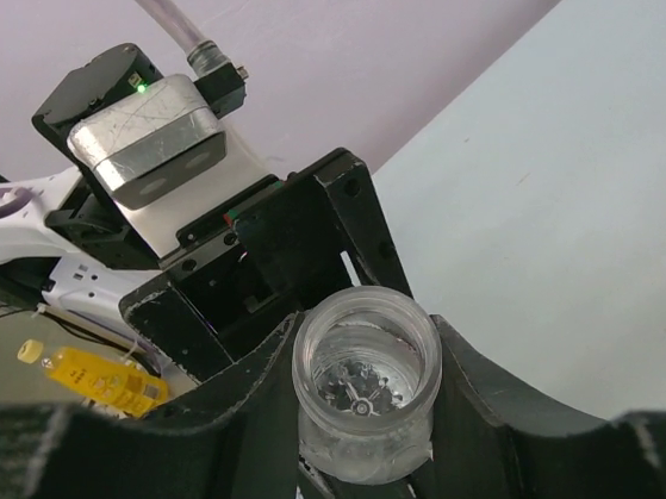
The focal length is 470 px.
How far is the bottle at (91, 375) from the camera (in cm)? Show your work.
Real size ≈ 6.2 cm
Opposite edges: (84, 396), (99, 356)
Apparent size = √((99 - 84)² + (396 - 356)²) = 43 px
Depth = focal length × real size / apparent size = 470 × 6.2 / 43 = 67.8 cm
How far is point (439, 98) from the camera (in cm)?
85.4
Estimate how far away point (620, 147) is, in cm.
57.1
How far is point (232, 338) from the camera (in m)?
0.20
